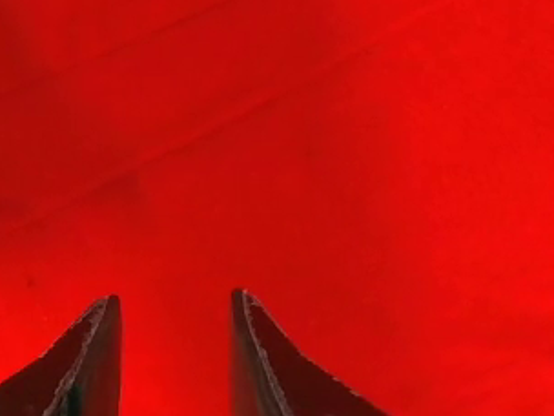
Input: Distance of the surface at [478, 385] from the lens? (Unit: inches)
Output: About 9.2 inches
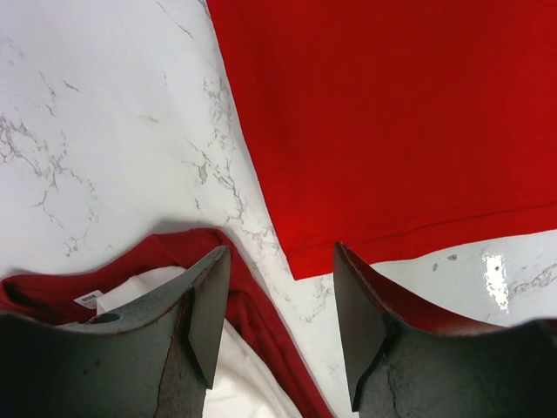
Input: Distance of the surface at [104, 268] from the lens? (Unit: inches)
Output: About 9.3 inches
